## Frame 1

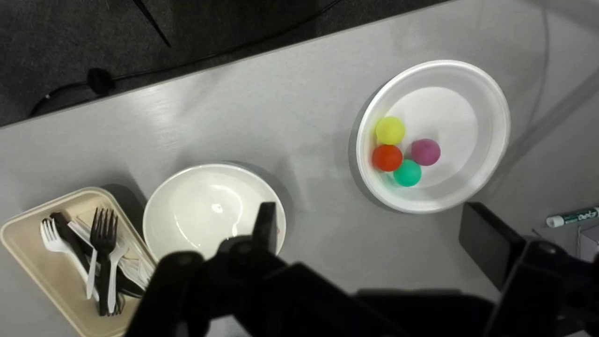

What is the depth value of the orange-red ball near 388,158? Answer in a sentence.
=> The orange-red ball near 388,158 has a depth from the camera of 464mm.
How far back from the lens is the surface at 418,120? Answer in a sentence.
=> The surface at 418,120 is at a depth of 496mm.
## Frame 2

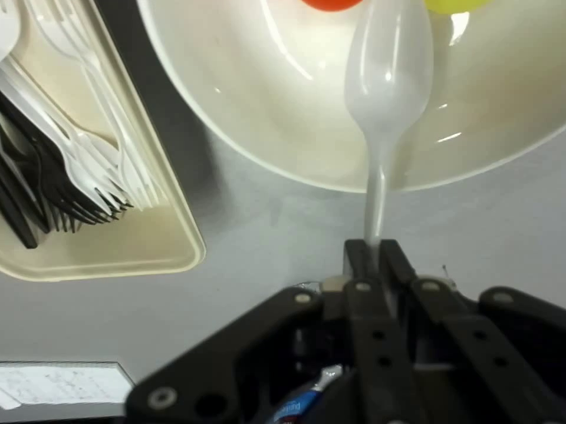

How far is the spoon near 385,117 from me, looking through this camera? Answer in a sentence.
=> The spoon near 385,117 is at a depth of 162mm.
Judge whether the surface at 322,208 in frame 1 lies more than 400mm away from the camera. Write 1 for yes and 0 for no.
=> 1
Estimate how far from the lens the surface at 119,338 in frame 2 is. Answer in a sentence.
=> The distance from the camera to the surface at 119,338 in frame 2 is 485mm.
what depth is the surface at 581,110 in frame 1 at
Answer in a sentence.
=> From where the picture was taken, the surface at 581,110 in frame 1 is about 524mm away.
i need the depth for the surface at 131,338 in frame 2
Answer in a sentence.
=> The range from the camera to the surface at 131,338 in frame 2 is 484mm.
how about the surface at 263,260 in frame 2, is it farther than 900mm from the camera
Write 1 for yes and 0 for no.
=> 0
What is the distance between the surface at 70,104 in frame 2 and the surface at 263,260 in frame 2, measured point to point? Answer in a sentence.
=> The straight-line distance between the surface at 70,104 in frame 2 and the surface at 263,260 in frame 2 is 189mm.
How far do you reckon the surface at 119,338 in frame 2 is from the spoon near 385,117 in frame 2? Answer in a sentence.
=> The segment joining the surface at 119,338 in frame 2 and the spoon near 385,117 in frame 2 has a length of 429mm.
